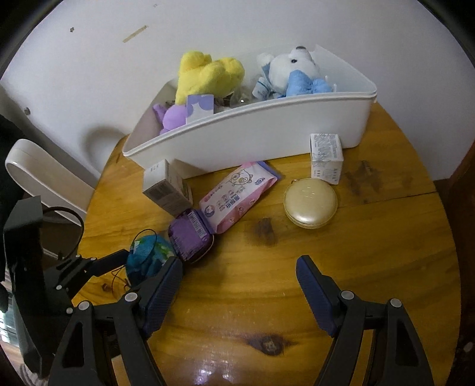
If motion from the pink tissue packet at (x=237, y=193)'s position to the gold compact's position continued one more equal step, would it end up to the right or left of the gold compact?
right
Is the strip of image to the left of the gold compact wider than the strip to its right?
yes
